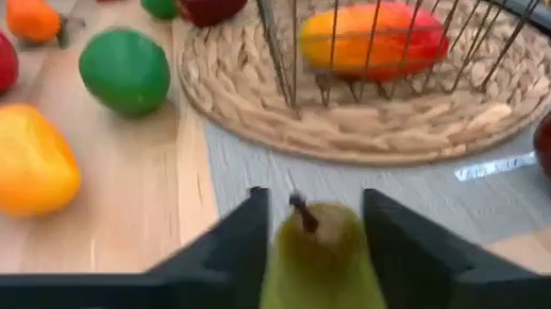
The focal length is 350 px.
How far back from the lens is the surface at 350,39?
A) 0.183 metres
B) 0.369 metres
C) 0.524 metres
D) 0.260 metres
D) 0.260 metres
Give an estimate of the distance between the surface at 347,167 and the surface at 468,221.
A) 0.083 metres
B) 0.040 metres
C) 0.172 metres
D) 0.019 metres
A) 0.083 metres
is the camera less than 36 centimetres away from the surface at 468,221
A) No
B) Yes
B) Yes
